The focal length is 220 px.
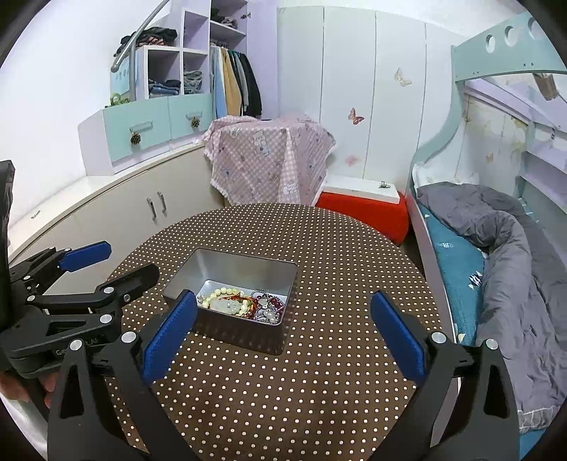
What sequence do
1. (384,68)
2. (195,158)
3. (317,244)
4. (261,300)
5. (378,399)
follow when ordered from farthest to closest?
(384,68) > (195,158) > (317,244) > (261,300) > (378,399)

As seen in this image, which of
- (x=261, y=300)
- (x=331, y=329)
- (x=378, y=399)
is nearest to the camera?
(x=378, y=399)

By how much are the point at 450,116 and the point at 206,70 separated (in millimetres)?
1691

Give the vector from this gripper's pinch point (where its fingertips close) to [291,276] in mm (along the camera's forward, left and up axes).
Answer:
(140, -9, -18)

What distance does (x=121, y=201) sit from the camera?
66.0 cm

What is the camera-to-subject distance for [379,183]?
1518mm

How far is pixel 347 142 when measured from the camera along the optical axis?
1519mm

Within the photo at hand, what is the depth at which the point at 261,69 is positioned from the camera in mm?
1321

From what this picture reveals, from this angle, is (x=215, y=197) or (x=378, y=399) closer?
(x=378, y=399)

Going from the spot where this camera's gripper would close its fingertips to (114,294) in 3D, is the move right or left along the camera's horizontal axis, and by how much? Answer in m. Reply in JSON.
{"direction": "left", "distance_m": 0.096}

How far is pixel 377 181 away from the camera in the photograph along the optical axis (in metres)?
1.566

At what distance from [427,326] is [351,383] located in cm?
13.9

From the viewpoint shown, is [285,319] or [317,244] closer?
[285,319]

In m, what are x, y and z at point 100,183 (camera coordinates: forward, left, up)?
(0.621, 0.712, 0.190)

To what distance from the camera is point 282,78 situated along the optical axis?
139.1 cm

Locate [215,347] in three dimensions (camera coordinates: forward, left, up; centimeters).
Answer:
(22.7, 8.0, -13.8)

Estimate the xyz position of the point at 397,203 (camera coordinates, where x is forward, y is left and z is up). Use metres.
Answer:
(1.317, -0.763, 0.192)

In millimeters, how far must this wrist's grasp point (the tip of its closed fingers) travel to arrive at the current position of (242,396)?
148

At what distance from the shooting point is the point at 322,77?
4.292 feet

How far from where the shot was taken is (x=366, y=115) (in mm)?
1360

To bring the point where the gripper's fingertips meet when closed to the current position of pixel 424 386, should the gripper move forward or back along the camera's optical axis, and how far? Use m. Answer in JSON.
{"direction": "back", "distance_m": 0.087}

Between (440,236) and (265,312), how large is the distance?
3.332ft

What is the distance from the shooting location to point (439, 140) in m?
1.212

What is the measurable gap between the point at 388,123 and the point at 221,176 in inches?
48.36

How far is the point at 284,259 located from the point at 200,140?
3.244 feet

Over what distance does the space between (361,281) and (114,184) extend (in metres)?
0.840

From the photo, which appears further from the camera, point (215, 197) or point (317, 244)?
point (215, 197)
